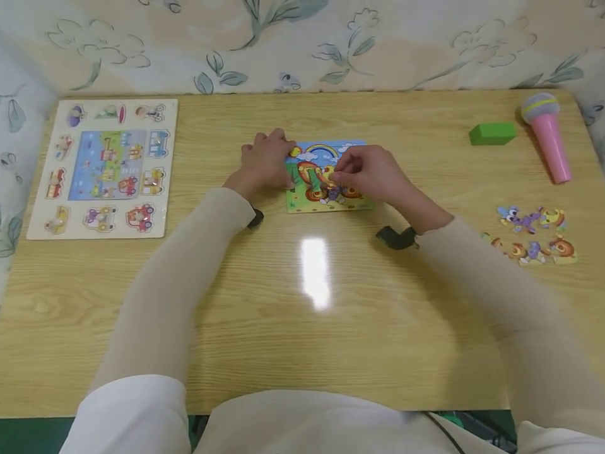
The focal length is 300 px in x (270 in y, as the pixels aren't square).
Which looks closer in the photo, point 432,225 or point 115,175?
point 432,225

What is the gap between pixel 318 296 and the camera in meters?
2.086

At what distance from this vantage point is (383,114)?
56.9 cm

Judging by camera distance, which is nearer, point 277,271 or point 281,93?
point 277,271

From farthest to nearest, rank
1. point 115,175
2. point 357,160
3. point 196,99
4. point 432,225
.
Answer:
point 196,99 → point 115,175 → point 357,160 → point 432,225

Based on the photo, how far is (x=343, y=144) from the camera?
542 mm

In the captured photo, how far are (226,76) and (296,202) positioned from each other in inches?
11.09

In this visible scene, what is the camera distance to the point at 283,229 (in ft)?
1.616

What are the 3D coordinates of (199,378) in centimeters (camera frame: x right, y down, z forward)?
(-14.8, 24.3, 41.8)

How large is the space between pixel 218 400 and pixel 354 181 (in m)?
0.392

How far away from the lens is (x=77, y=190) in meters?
0.484

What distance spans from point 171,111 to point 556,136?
0.686 metres

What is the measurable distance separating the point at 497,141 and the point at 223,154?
0.488 meters

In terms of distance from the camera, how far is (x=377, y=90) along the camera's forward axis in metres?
0.583

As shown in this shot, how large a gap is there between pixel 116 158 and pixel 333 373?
53.2 cm

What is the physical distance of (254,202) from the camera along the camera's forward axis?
1.604 ft

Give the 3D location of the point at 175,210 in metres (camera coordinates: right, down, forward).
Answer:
(-0.216, -0.030, 0.490)

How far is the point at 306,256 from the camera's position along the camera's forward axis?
7.413 feet

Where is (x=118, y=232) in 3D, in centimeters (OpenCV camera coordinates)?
(-30.2, 1.0, 46.7)

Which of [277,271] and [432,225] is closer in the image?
[432,225]

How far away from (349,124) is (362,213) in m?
0.194

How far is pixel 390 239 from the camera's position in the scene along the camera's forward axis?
0.441 m

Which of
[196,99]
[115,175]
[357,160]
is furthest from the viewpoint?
[196,99]
